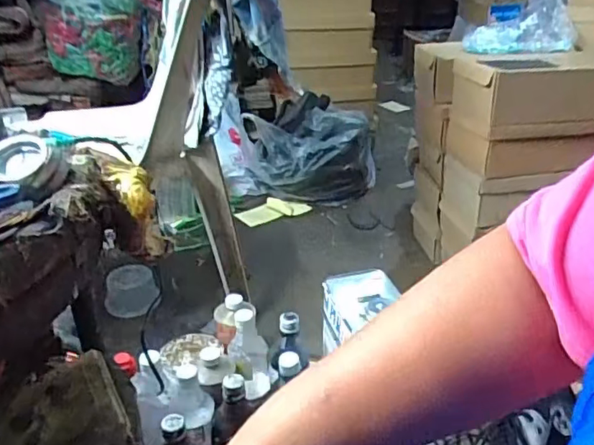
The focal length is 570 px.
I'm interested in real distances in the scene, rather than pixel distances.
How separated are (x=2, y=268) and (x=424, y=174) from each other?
3.382ft

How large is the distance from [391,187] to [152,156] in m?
0.979

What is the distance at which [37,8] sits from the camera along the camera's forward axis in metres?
1.615

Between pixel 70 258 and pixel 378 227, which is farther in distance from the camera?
pixel 378 227

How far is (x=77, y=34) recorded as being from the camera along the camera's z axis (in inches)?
64.65

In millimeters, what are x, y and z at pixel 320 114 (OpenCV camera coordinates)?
(72, -327, 1718)

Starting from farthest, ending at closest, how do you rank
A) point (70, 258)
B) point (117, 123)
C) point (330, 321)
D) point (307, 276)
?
point (307, 276), point (117, 123), point (330, 321), point (70, 258)

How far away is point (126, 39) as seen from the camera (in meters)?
1.661

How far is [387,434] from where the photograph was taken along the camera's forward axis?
0.292 m

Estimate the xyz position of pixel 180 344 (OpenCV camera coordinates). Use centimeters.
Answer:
(-20.3, 21.5, 100.8)

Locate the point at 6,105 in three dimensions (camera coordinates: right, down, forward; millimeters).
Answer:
(-812, -327, 1640)

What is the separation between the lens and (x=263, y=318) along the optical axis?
121.9 centimetres

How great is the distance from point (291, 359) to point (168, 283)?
54.2 centimetres

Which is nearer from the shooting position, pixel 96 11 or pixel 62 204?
pixel 62 204

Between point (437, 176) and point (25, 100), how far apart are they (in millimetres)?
1201

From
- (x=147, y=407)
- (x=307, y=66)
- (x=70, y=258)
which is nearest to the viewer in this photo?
(x=70, y=258)

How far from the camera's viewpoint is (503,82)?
0.999 m

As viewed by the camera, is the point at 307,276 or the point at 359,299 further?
the point at 307,276

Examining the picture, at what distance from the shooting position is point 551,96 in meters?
1.033

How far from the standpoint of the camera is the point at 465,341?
0.291m

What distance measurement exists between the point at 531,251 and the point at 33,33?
1.693 m

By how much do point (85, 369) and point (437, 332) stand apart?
0.426 metres

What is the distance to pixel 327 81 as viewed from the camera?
1836 millimetres
